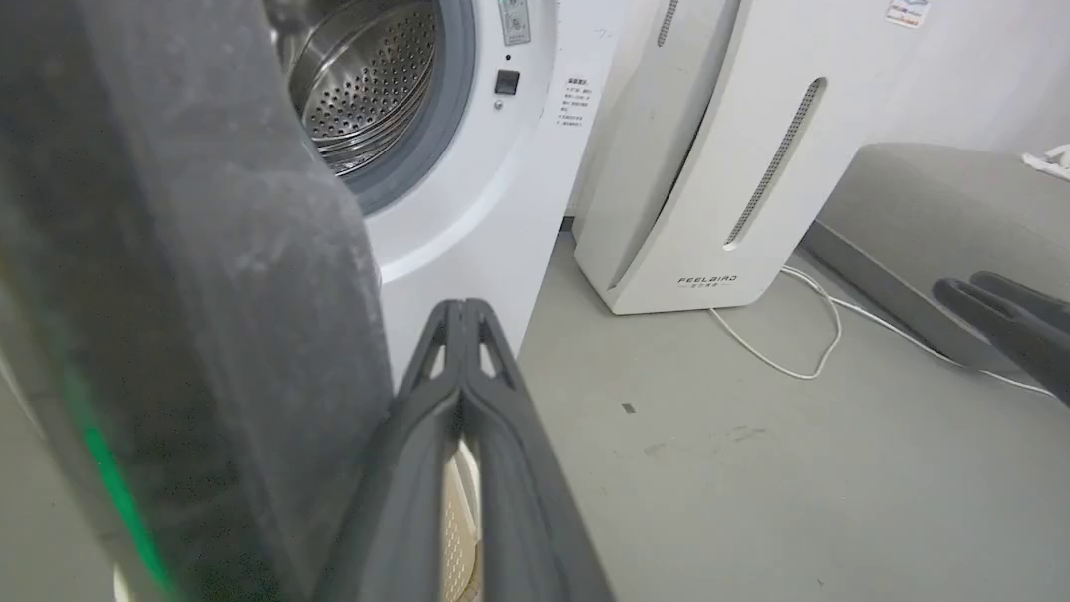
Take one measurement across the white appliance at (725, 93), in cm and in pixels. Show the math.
True size ≈ 41.5 cm
Endpoints: (645, 46), (846, 165)
Size in pixels = √((846 − 645)² + (165 − 46)²) = 234 px
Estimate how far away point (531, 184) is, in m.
0.524
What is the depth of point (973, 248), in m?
1.023
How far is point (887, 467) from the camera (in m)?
0.789
